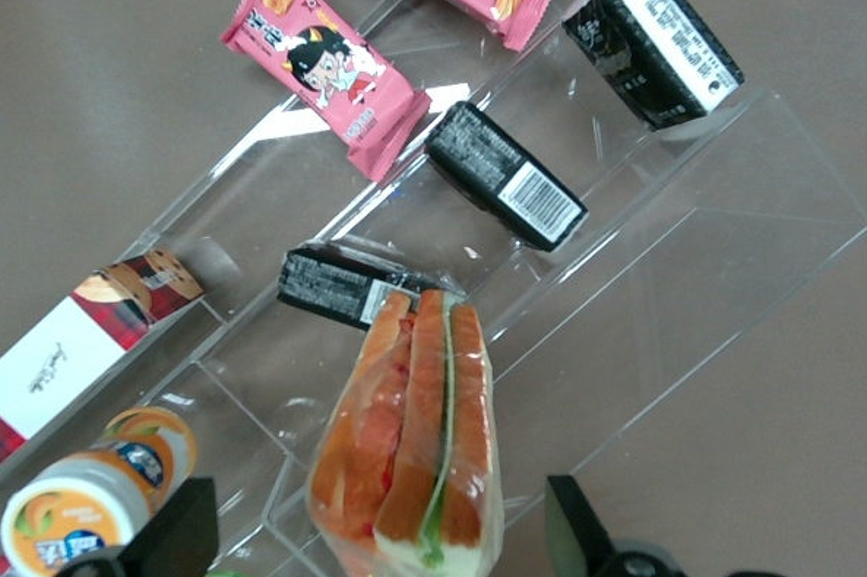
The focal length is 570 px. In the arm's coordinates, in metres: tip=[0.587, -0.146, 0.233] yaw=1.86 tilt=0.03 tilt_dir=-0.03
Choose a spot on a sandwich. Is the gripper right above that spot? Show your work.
Sandwich: at (411, 449)
Going straight down, the gripper lands at: (386, 481)
Gap right in the picture ≈ 0.007 m
Gap up in the picture ≈ 0.005 m
Picture right, in the arm's axes = (cos(yaw), sin(yaw)) = (cos(1.86), sin(1.86)) = (-0.285, 0.958)
Picture up, in the arm's axes = (-sin(yaw), cos(yaw)) = (-0.958, -0.285)
Move = gap right × picture right + gap up × picture up = 0.007 × (-0.285, 0.958) + 0.005 × (-0.958, -0.285) = (-0.007, 0.005) m
New position = tip + move = (0.587, -0.146) + (-0.007, 0.005) = (0.580, -0.141) m
Distance to move = √((-0.007)² + 0.005²) = 0.009 m
Lined up (within 0.02 m)? 0.009 < 0.02, so yes
